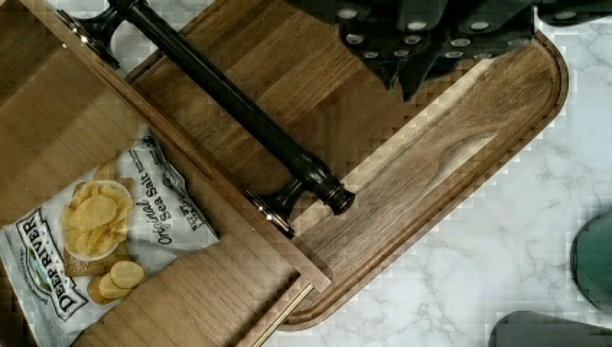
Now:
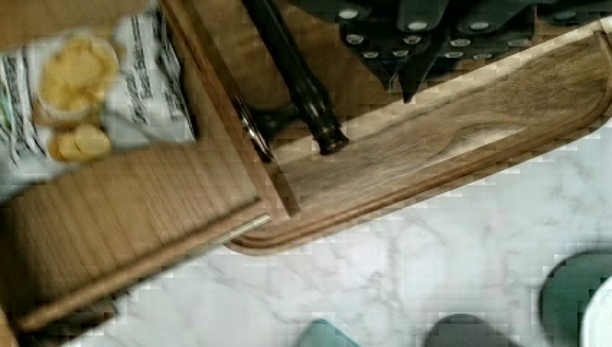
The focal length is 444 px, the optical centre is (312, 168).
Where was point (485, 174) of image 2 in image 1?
[481, 181]
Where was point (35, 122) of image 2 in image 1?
[71, 275]
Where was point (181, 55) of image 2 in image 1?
[181, 169]
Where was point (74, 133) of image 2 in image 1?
[110, 273]
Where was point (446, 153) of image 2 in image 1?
[440, 176]
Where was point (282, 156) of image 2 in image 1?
[299, 228]
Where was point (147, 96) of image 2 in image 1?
[167, 217]
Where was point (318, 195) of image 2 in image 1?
[342, 252]
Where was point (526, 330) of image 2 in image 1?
[572, 305]
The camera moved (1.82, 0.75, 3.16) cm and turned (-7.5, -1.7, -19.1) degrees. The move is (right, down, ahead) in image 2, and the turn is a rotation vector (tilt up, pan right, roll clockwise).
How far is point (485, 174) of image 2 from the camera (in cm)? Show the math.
Same point in image 1: (481, 181)
Lens distortion: small
Corrected for the turn = (481, 181) rotated by (7.5, 1.7, 19.1) degrees = (491, 181)
Shift in y = 181 − 174 = 7 px, too small to triangulate
Estimated depth ≈ 38.9 cm
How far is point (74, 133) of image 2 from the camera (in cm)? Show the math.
Same point in image 1: (110, 273)
Lens distortion: small
Corrected for the turn = (110, 273) rotated by (7.5, 1.7, 19.1) degrees = (115, 146)
Shift in x = 115 − 74 = 41 px
Pixels from centre = 115 − 312 = -197 px
Depth = (focal length × move right − pixels from centre × move ahead) ÷ shift = (444 × 1.82 − (-197) × 3.16) ÷ 41 = (808.08 − (-622.52)) ÷ 41 = 1430.6 ÷ 41 = 34.9 cm
